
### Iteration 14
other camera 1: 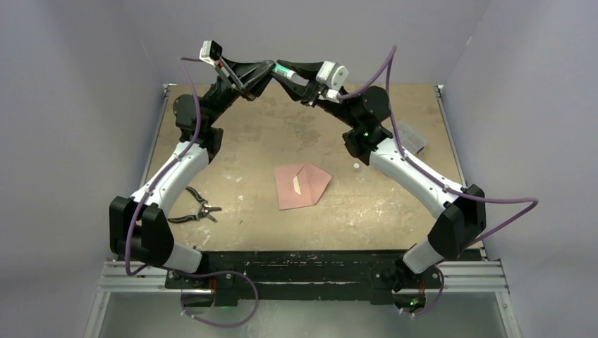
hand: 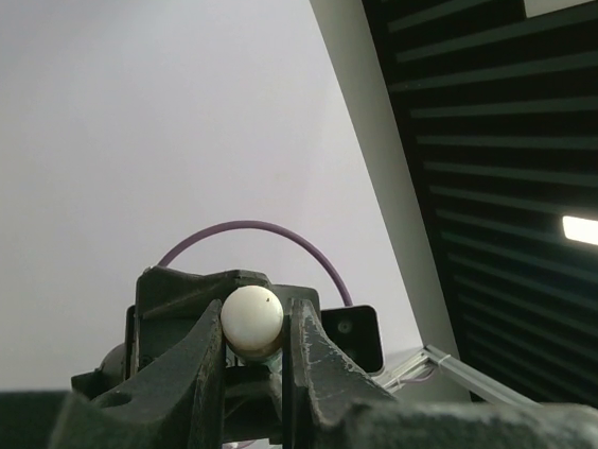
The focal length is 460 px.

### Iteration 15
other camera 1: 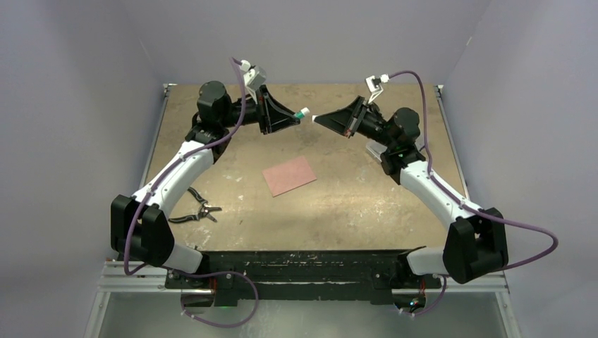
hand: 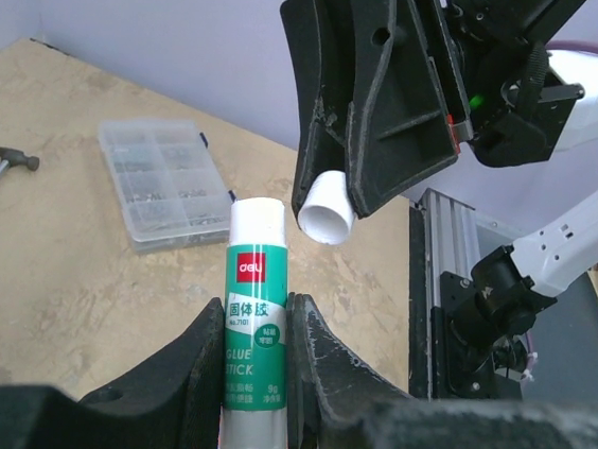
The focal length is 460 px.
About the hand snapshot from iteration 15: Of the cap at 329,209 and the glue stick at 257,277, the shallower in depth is the glue stick.
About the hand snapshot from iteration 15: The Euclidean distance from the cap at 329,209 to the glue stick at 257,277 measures 4 centimeters.
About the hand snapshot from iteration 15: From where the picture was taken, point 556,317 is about 73 centimeters away.
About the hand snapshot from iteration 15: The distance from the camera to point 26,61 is 70 centimeters.
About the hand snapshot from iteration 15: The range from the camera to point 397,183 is 19 centimeters.
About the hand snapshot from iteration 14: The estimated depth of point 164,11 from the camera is 72 centimeters.
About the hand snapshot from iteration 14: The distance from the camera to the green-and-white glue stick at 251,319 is 12 centimeters.
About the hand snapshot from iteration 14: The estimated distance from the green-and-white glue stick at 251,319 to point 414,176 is 277 centimeters.
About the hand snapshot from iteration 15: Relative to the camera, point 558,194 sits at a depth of 80 centimeters.
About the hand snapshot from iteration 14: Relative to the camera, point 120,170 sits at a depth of 73 centimeters.
